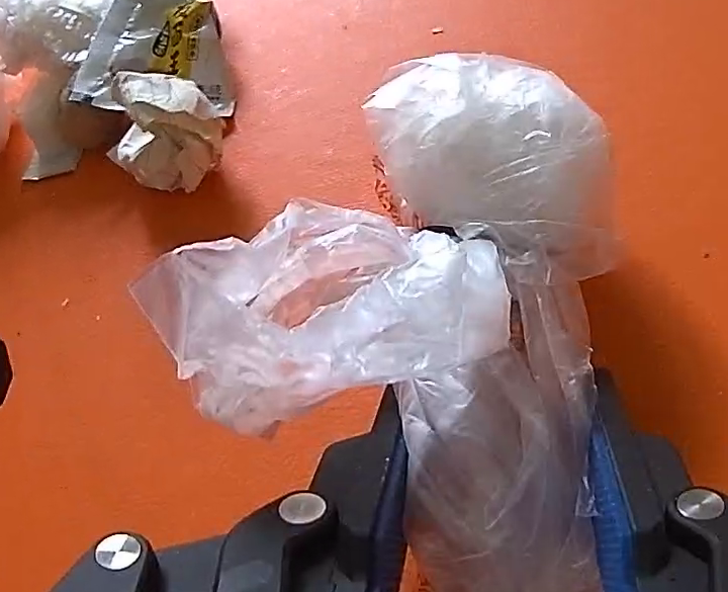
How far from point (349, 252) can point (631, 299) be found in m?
0.069

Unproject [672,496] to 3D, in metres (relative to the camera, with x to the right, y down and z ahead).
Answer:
(0.039, 0.028, 0.072)

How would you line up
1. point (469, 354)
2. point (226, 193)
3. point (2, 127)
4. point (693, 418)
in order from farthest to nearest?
1. point (2, 127)
2. point (226, 193)
3. point (693, 418)
4. point (469, 354)

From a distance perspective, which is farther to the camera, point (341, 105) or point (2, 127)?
point (2, 127)

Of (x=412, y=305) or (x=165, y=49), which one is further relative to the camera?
(x=165, y=49)

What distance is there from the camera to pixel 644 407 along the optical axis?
0.376 feet

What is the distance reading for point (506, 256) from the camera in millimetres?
94

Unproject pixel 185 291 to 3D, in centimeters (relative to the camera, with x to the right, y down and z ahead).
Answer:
(-2.7, 0.0, 9.0)

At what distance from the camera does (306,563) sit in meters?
0.074

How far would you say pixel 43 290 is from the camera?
180 mm

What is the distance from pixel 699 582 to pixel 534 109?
0.248ft

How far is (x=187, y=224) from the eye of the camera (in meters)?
0.172

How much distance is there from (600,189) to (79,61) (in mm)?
178

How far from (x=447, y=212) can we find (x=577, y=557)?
0.195 feet

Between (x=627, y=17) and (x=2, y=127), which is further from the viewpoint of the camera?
(x=2, y=127)

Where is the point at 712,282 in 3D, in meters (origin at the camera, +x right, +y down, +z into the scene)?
(0.075, -0.002, 0.121)

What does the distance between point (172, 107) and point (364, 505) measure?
0.397 feet

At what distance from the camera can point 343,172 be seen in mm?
163

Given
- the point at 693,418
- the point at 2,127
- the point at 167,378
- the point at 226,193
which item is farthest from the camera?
the point at 2,127

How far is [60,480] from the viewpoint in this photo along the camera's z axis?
0.149 meters

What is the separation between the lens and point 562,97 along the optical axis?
0.096 meters

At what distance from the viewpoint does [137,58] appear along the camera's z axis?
18.3 centimetres

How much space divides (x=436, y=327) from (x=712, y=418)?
2.59 inches
